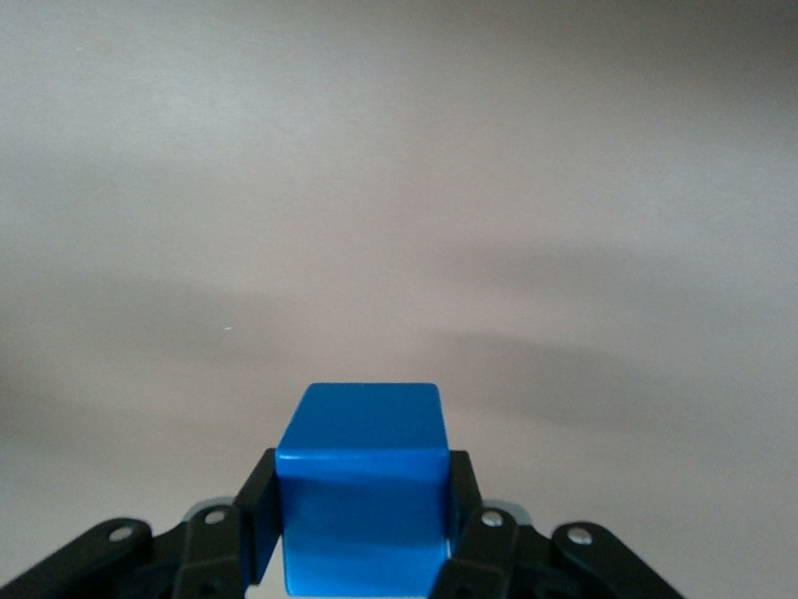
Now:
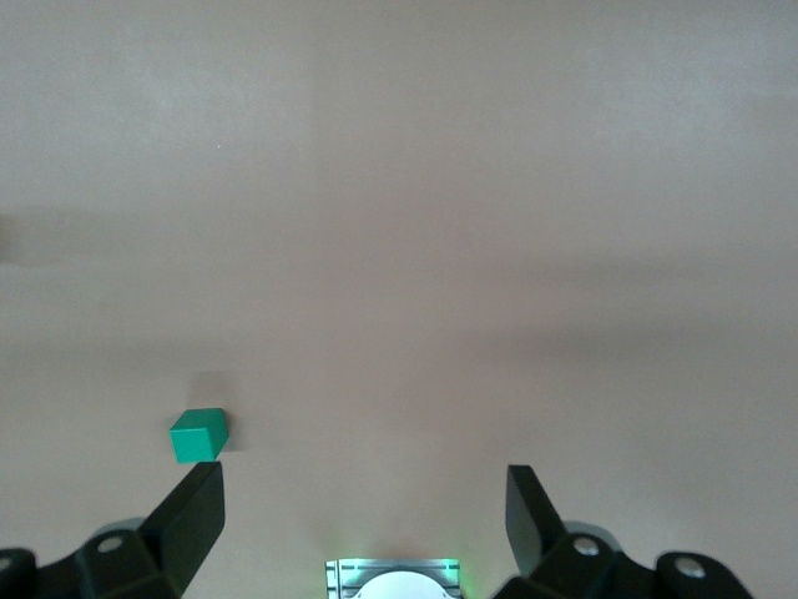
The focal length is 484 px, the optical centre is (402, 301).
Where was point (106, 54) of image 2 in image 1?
[89, 171]
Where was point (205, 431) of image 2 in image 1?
out of view
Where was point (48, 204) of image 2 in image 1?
out of view
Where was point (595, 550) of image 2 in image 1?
on the gripper
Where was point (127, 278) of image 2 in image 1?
[60, 463]
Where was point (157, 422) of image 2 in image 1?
out of view
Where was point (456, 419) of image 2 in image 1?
out of view
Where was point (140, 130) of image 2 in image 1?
[117, 280]
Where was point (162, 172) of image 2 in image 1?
[138, 341]
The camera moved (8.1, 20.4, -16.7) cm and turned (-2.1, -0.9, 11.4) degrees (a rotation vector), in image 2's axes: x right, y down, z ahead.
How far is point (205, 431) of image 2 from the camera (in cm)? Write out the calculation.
Same point in image 1: out of view, so can't triangulate
Estimated depth ~ 58.9 cm
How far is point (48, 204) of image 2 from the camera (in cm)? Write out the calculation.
Same point in image 1: out of view, so can't triangulate
Estimated depth ~ 55.5 cm
